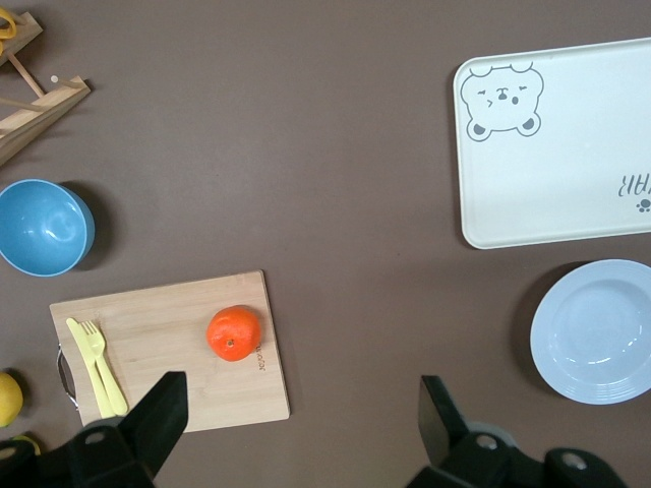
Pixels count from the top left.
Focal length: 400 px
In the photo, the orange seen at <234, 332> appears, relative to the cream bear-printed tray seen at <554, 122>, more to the left.
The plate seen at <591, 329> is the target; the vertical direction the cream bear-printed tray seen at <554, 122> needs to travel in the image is down.
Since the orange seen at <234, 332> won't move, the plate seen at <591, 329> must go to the left in the image to meet it.
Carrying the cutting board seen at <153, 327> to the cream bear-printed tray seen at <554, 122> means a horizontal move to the right in the frame.
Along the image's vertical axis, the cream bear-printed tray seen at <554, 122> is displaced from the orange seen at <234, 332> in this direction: up.
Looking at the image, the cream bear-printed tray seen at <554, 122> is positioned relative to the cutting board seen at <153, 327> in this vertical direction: up.
